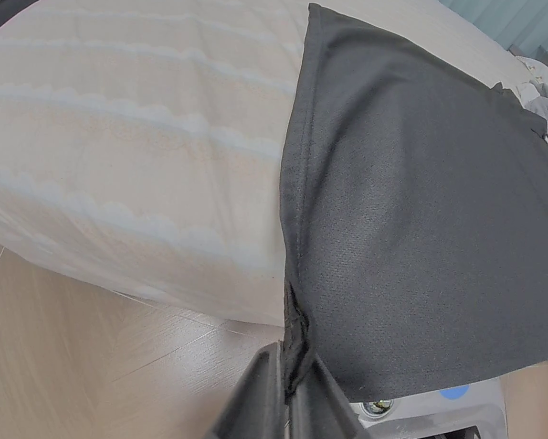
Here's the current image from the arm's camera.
Pixel (310, 162) is at a depth of 159 mm.
The real-world distance between pixel (147, 159) and pixel (176, 297) is approximately 124 mm.
In this image, the depth of pixel (266, 227) is roughly 152 mm.
The camera sees pixel (176, 297) at a depth of 210 mm.
Pixel (137, 51) lies at a distance from pixel (266, 227) of about 203 mm.
Of pixel (116, 101) and pixel (137, 51), the lower depth value goes to pixel (116, 101).
